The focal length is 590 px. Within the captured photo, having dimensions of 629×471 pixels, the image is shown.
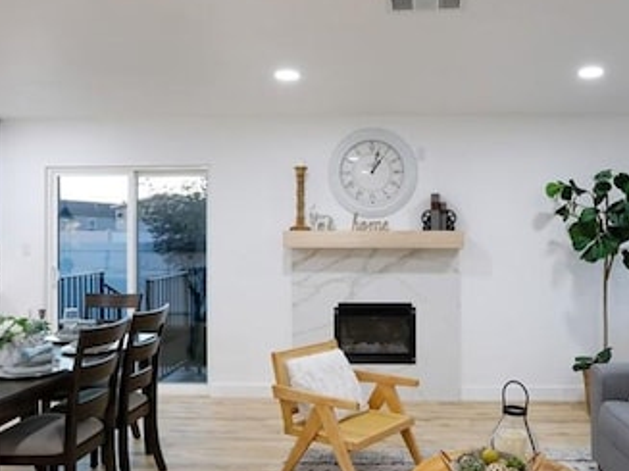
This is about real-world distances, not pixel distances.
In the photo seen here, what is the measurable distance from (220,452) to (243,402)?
1211mm

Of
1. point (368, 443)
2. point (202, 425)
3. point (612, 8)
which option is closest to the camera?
point (612, 8)

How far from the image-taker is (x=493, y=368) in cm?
503

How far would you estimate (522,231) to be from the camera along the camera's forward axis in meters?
5.03

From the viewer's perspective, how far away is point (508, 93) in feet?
14.1

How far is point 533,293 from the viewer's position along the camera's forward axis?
499 centimetres

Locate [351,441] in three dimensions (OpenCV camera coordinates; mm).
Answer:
(212, 1143, 3231)

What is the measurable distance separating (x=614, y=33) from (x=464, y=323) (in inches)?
111

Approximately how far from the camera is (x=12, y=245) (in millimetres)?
5894

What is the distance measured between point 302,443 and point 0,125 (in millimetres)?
4342

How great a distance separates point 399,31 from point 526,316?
2.96 m

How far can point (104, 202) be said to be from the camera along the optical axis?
5.83 metres

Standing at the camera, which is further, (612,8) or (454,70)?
(454,70)

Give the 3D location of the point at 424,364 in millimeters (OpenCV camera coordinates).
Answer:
(983, 1145, 5101)

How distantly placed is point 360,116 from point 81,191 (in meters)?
2.70

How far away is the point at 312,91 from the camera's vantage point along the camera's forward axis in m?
4.47

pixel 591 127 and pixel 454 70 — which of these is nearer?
pixel 454 70

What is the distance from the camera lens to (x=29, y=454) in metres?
2.91

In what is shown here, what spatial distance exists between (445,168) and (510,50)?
6.17ft

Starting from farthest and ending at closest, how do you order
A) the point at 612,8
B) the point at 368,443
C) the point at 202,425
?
the point at 202,425 → the point at 368,443 → the point at 612,8

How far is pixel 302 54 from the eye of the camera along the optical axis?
3.62 metres

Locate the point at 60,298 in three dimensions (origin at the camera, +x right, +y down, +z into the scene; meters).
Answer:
(-2.31, 0.61, 5.89)

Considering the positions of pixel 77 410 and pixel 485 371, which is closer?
pixel 77 410
